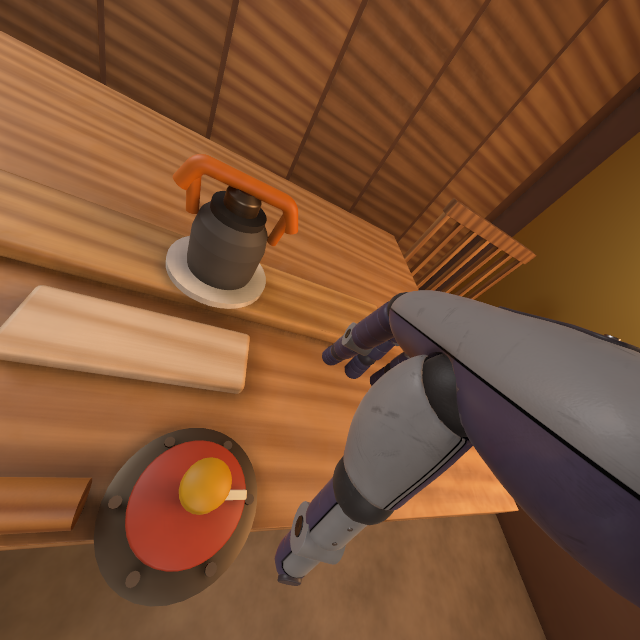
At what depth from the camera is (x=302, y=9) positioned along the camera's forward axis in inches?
47.14

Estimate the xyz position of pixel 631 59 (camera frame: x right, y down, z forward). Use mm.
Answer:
(1666, -1393, 1419)

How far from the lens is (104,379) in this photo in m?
0.358

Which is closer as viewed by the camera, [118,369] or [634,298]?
[118,369]

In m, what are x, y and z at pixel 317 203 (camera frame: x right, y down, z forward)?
(-0.010, -0.471, 1.072)

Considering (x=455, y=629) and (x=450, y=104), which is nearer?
(x=455, y=629)

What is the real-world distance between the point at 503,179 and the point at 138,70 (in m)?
2.263

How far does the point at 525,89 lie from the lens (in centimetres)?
148.2

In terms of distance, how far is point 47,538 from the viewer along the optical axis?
258mm

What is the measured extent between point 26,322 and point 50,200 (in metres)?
0.244

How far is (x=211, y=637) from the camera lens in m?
0.775

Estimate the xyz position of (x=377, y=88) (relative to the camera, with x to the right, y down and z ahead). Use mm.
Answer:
(310, -1247, 1429)

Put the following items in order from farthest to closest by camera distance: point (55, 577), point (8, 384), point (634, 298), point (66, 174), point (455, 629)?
point (634, 298), point (455, 629), point (55, 577), point (66, 174), point (8, 384)

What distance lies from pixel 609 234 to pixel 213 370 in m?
2.058

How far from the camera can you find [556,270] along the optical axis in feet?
5.218

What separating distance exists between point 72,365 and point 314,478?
36.8cm

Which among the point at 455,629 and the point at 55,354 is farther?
the point at 455,629

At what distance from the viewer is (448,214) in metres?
1.103

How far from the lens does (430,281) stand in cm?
253.4

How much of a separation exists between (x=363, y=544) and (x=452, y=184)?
2171 mm

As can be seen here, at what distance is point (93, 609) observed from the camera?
70.5 cm

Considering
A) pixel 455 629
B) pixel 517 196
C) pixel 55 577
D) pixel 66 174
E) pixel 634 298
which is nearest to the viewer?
pixel 66 174

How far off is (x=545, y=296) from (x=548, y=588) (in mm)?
1519
